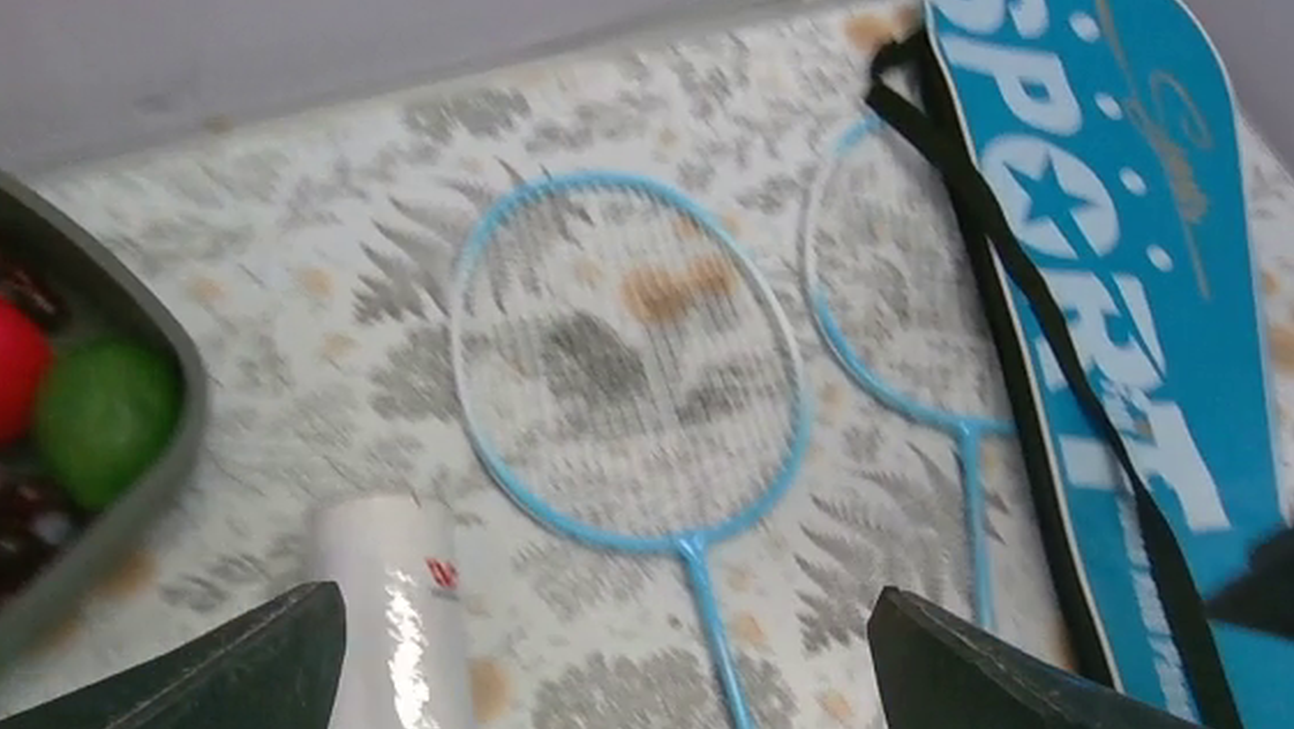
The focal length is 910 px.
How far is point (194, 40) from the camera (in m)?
0.493
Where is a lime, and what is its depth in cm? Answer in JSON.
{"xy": [109, 402], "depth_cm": 39.6}
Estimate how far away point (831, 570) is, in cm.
48.6
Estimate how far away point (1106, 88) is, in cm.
64.3
